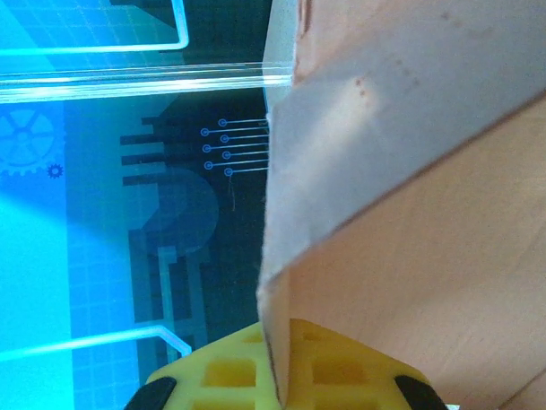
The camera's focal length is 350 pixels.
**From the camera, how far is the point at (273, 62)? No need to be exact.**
23 in

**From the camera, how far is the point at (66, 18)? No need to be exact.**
23 in

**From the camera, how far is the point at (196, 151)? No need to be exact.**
29 in

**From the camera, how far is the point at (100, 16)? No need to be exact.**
23 in

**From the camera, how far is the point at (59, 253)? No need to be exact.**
26 in

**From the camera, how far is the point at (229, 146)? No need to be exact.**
29 in

